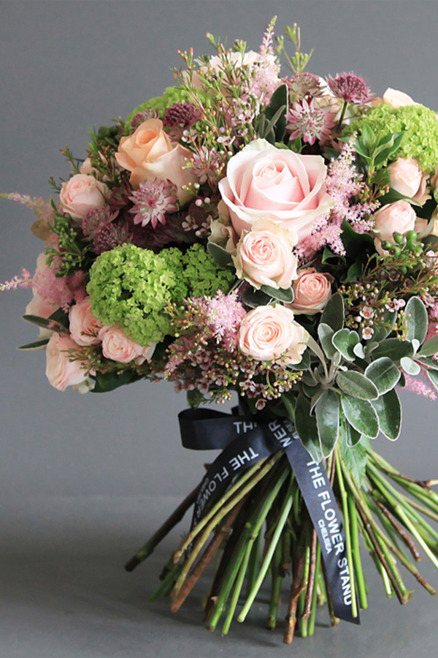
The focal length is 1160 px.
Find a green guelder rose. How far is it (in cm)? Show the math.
Position in the image: (150, 286)
Opposite edges: (91, 301), (230, 270)
Apparent span = √((230 - 91)² + (301 - 270)²) = 142 px
Physical span ≈ 9.2 cm
Distance = focal length · physical span / apparent span = 1160 · 9.2 / 142 = 75.2 cm
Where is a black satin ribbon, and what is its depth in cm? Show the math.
Position in the image: (254, 449)
Opposite edges: (191, 409), (359, 622)
Apparent span = √((359 - 191)² + (622 - 409)²) = 271 px
Physical span ≈ 19.9 cm
Distance = focal length · physical span / apparent span = 1160 · 19.9 / 271 = 85.2 cm
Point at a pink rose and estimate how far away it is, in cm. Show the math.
Position in the image: (274, 188)
Opposite edges: (220, 180), (330, 198)
Apparent span = √((330 - 220)² + (198 - 180)²) = 111 px
Physical span ≈ 7.1 cm
Distance = focal length · physical span / apparent span = 1160 · 7.1 / 111 = 74.2 cm
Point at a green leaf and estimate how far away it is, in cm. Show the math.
Position in the image: (307, 428)
Opposite edges: (298, 395), (317, 463)
Apparent span = √((317 - 298)² + (463 - 395)²) = 71 px
Physical span ≈ 4.7 cm
Distance = focal length · physical span / apparent span = 1160 · 4.7 / 71 = 76.8 cm
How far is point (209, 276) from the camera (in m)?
0.752
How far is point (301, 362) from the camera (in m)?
0.766
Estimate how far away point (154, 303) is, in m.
0.742
